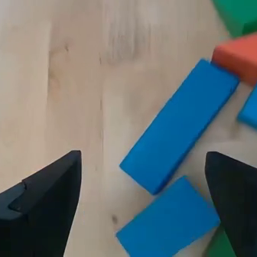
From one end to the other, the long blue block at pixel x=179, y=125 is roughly 89 mm.
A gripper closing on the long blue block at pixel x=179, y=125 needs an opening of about 29 mm.
